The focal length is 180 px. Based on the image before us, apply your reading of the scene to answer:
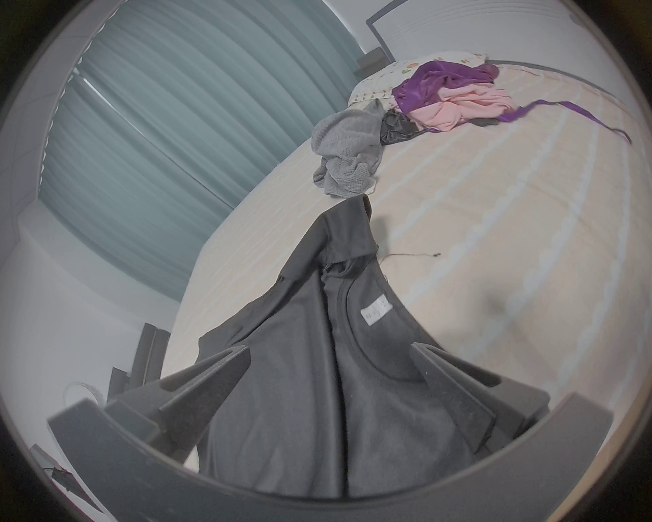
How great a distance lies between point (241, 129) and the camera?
3.454 ft

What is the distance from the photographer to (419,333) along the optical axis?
0.468ft

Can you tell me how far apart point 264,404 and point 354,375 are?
0.473 ft

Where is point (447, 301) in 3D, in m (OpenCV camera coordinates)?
(0.114, 0.037, 0.143)

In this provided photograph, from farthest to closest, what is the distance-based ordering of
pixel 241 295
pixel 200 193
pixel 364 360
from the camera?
pixel 200 193, pixel 241 295, pixel 364 360

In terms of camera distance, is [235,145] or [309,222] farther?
[235,145]

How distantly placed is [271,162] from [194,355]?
1.39 m

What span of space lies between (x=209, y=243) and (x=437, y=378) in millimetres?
1420

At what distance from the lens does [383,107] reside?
13.59 inches

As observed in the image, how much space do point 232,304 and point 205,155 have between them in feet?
4.49

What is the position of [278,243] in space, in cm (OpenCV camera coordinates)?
(-10.8, -4.3, 40.1)

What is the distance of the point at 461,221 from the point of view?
0.554 feet

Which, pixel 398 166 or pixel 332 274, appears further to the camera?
pixel 398 166

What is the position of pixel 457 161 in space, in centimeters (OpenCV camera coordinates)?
(20.4, -15.4, 20.9)

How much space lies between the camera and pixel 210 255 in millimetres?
883

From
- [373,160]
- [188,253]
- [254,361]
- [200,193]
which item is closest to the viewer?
[254,361]

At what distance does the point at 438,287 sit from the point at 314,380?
163 millimetres

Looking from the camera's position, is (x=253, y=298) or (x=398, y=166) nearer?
(x=398, y=166)

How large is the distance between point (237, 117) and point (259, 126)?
18.1 centimetres

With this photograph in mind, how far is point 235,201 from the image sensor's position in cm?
140.4

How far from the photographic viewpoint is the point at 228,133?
1037mm

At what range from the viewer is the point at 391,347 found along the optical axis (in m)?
0.15

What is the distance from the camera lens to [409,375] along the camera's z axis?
127 mm
